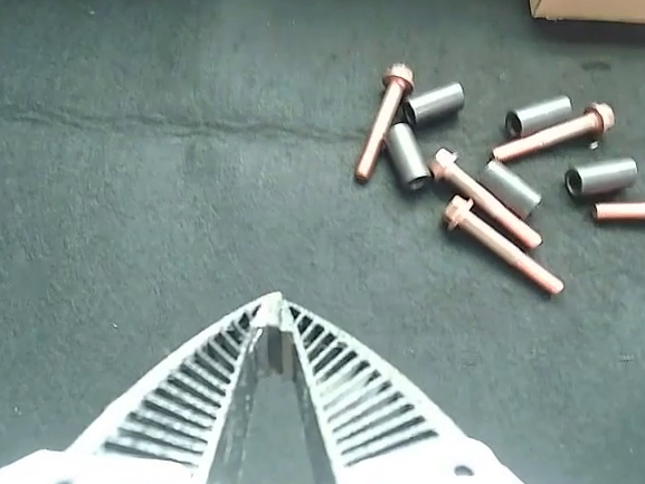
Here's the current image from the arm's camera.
Q: Distance of point (151, 301) relative to point (198, 150), in inches?
A: 3.5 inches.
Q: Say the depth of point (520, 75). Answer in inches.
A: 12.4 inches.
Q: Estimate the true distance between point (120, 452) and point (121, 359). Answer in inches.
A: 7.4 inches.
Q: the camera and point (151, 301) more than 5 inches apart?
A: Yes.
Q: Distance from point (35, 193) to point (520, 75), in inches?
A: 11.6 inches.
Q: Can you tell how far point (35, 193) is from the camera, in inches?
A: 11.1 inches.
Q: Which is nearer in depth, point (120, 452) or point (32, 2)?
A: Point (120, 452).
Q: Seen from the camera, which is farther off, point (121, 359) or point (198, 150)?
A: Point (198, 150).
